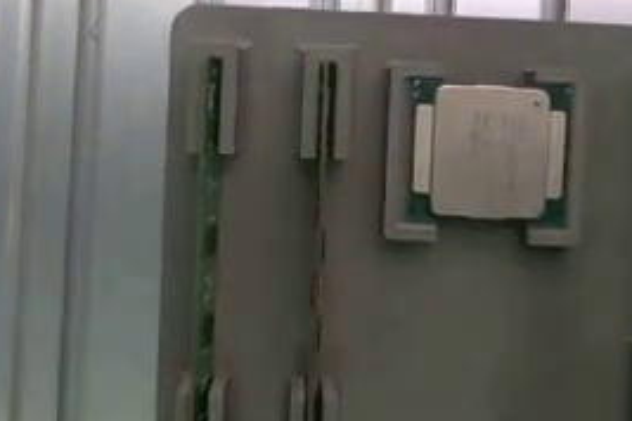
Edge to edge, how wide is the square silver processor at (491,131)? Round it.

0.04 m

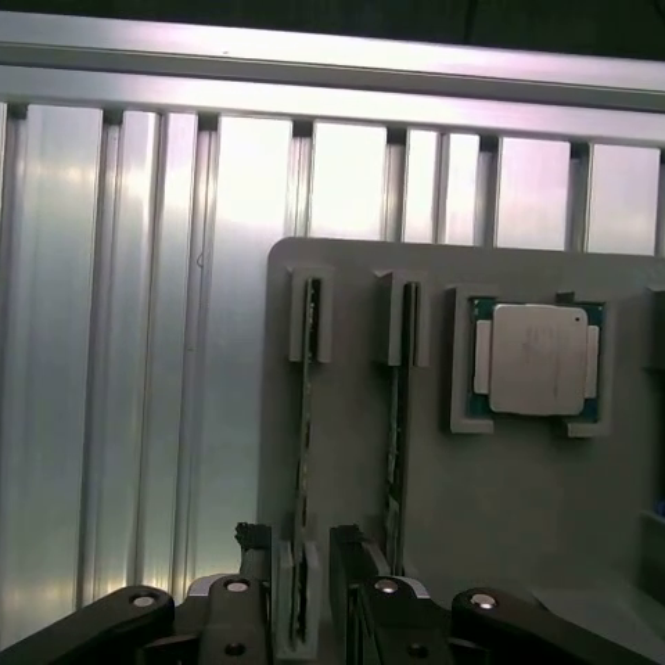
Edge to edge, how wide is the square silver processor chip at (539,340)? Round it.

0.04 m

